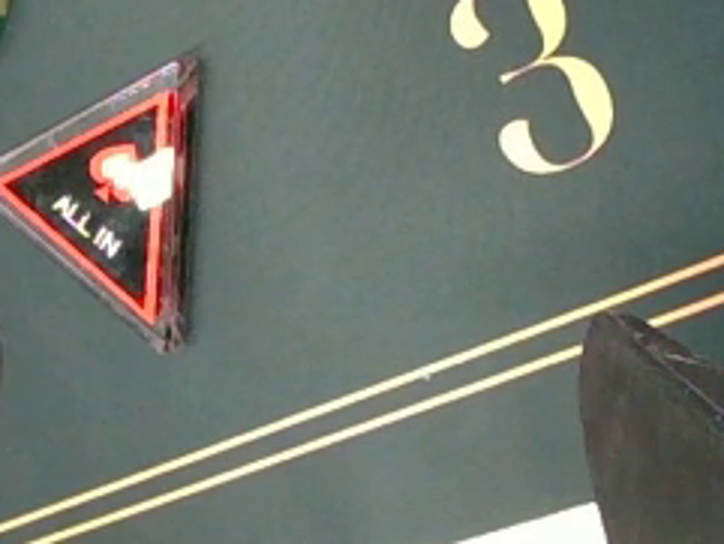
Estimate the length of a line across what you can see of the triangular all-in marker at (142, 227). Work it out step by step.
Physical size ≈ 5.4 cm
Edge pixels: (80, 115), (186, 307)
Size in the image = √((186 - 80)² + (307 - 115)²) = 219 px
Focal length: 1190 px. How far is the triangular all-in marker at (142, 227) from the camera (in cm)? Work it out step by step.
Depth = focal length × physical size / size in the image = 1190 × 5.4 / 219 = 29.3 cm
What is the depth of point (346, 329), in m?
0.28
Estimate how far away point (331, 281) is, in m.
0.28
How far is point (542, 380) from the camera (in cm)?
26.1
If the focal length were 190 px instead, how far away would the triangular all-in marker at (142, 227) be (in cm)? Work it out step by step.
Depth = focal length × physical size / size in the image = 190 × 5.4 / 219 = 4.7 cm
